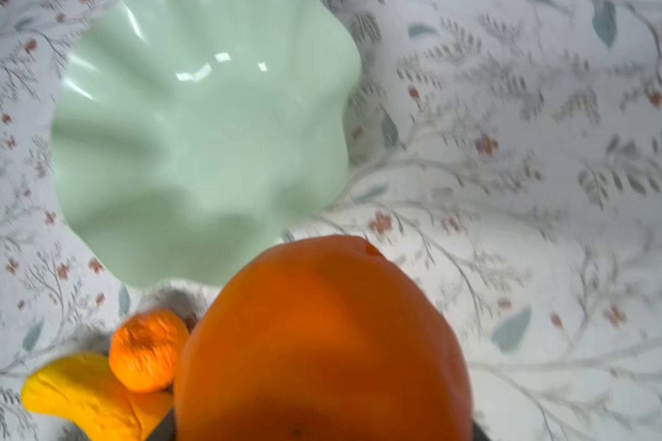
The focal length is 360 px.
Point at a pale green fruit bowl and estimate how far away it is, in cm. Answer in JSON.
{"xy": [212, 77], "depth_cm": 30.2}
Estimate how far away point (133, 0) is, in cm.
27.1
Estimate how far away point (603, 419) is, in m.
0.21
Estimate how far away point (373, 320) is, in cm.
7.2
